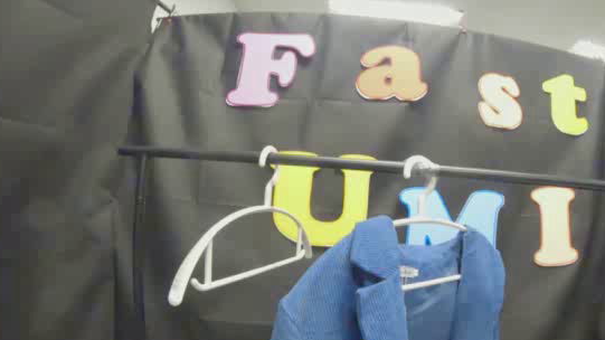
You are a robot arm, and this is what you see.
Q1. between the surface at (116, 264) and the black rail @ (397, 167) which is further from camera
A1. surface at (116, 264)

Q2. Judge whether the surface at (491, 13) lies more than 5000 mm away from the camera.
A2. No.

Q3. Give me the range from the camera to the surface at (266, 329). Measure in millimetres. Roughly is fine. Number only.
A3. 980

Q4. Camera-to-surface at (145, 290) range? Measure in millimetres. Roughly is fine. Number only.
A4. 1035

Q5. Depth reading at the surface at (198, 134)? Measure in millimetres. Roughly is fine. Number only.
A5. 1186

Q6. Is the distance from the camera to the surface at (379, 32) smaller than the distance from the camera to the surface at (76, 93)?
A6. No.

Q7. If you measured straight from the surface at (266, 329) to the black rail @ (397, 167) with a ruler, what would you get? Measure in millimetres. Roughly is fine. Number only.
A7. 770

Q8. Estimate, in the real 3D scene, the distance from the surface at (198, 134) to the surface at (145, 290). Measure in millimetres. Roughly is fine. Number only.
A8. 616

